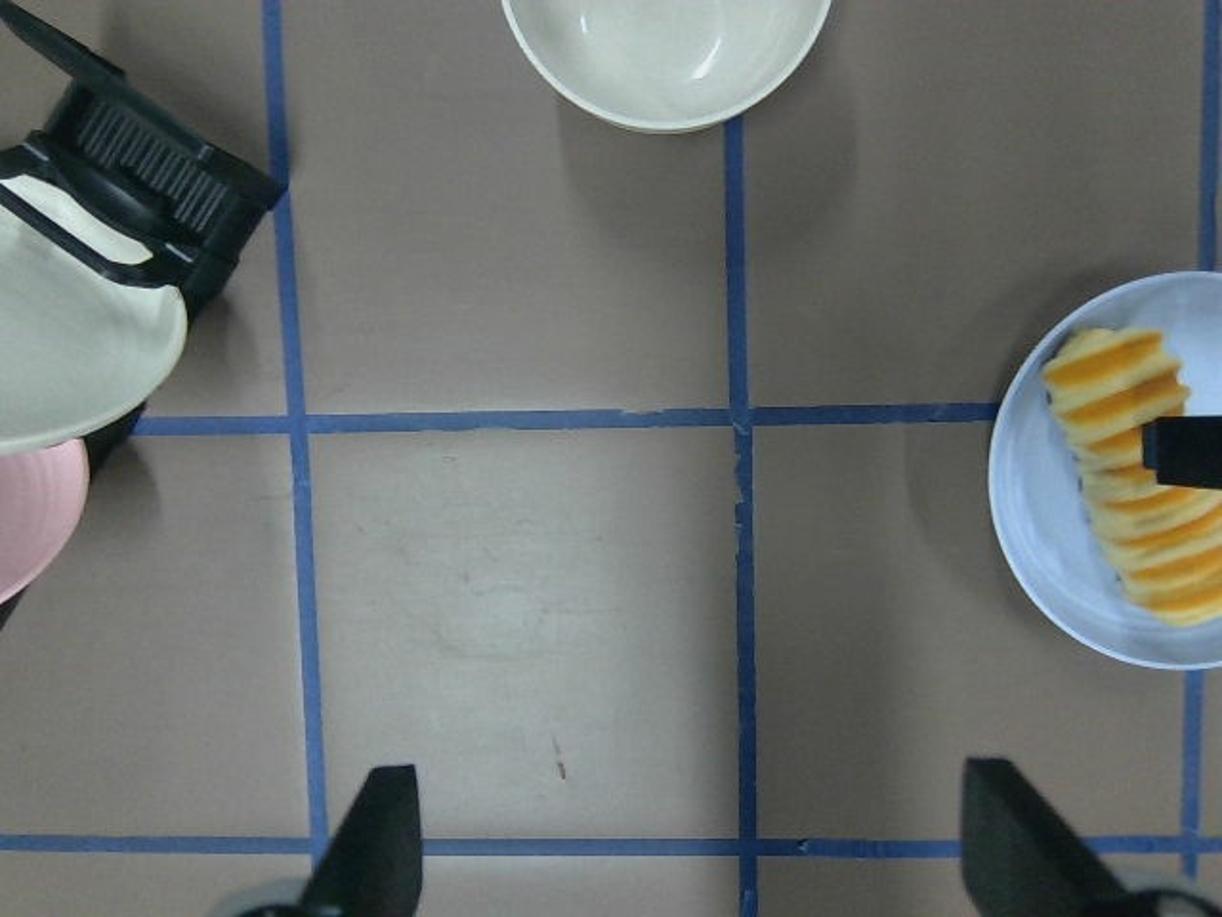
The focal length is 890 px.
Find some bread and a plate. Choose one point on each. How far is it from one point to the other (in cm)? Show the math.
Bread: at (1114, 381), depth: about 43.5 cm
Plate: at (1054, 554), depth: about 47.0 cm
Difference in the image plane: about 9.0 cm
Depth difference = 47.0 - 43.5 = 3.5 cm
Straight-line distance = sqrt(difference in the image plane^2 + depth difference^2) = sqrt(9.0^2 + 3.5^2) = 9.7 cm
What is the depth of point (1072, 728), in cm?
49.1
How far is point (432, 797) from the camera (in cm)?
50.0
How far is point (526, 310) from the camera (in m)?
0.47
